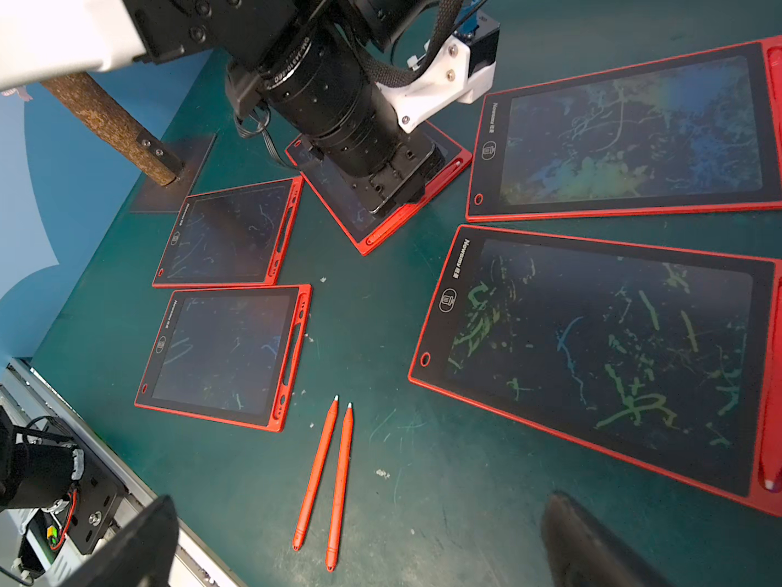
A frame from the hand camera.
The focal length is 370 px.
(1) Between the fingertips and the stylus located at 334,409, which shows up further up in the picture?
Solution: the stylus located at 334,409
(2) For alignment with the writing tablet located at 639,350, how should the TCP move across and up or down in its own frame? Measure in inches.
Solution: right 7.7, then down 1.9
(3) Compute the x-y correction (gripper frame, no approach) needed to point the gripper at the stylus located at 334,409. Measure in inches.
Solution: left 0.7, then down 5.4
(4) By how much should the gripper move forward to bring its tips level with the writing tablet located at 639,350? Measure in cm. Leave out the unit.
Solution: 15.4
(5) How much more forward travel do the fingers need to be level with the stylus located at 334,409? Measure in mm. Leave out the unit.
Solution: 201
